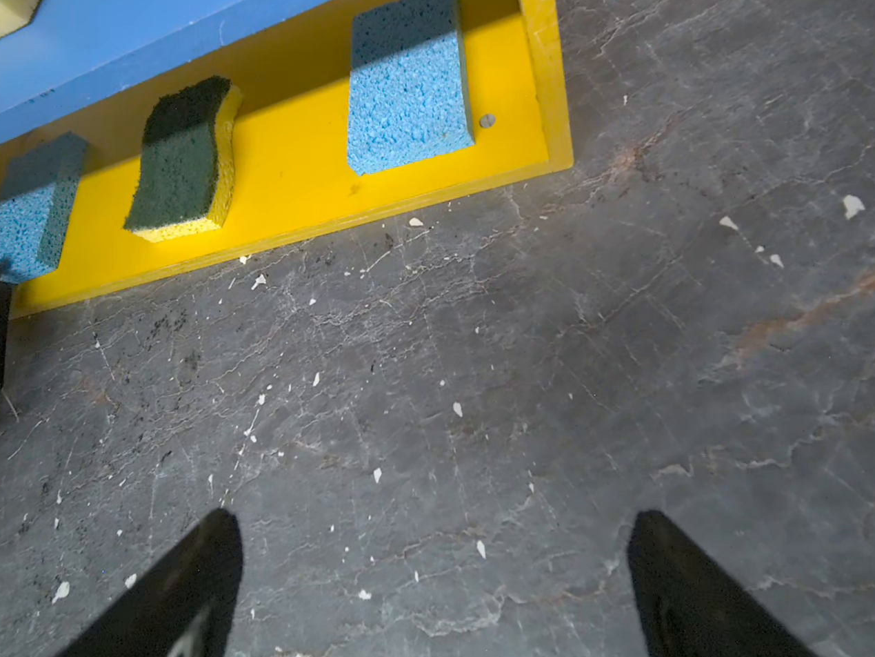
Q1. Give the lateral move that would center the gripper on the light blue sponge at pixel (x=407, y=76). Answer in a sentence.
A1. My estimate is 0.9 inches left.

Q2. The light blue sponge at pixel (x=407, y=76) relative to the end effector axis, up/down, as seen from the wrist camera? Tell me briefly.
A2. Approximately 2.2 inches up.

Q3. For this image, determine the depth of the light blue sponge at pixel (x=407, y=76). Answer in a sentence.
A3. The depth is 11.4 inches.

